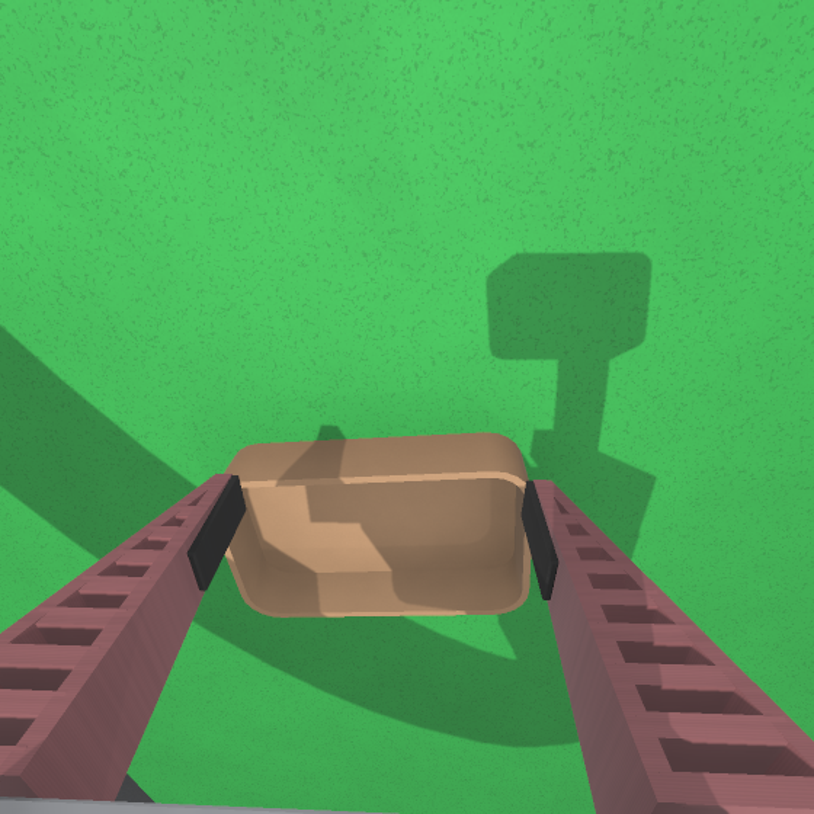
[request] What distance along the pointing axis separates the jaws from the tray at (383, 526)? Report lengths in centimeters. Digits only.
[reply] 5.7
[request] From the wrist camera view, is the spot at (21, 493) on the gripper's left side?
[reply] yes
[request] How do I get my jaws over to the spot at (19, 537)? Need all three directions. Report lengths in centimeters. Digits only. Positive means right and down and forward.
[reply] (-18.0, 8.5, 6.3)
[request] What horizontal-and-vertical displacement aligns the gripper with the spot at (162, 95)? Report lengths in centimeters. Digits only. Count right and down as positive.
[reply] (-6.4, -8.9)
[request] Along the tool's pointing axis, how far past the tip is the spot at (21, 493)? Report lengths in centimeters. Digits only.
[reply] 6.3
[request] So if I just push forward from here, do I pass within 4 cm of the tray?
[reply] no
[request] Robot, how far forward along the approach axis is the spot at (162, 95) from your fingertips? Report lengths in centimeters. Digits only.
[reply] 6.2
